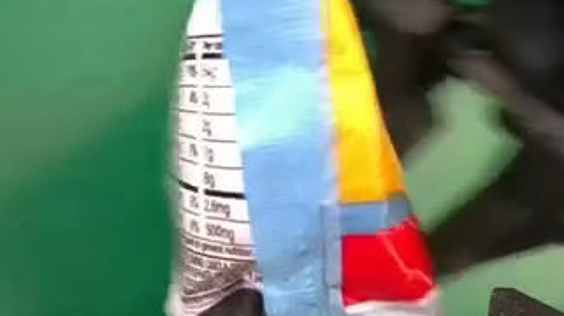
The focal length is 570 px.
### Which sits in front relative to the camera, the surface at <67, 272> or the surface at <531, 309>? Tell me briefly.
The surface at <531, 309>.

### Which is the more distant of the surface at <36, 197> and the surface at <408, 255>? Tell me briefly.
Probably the surface at <36, 197>.

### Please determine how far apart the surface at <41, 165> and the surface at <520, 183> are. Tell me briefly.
I'd say 13.1 centimetres.

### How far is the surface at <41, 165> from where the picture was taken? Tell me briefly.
14.5 centimetres, roughly.

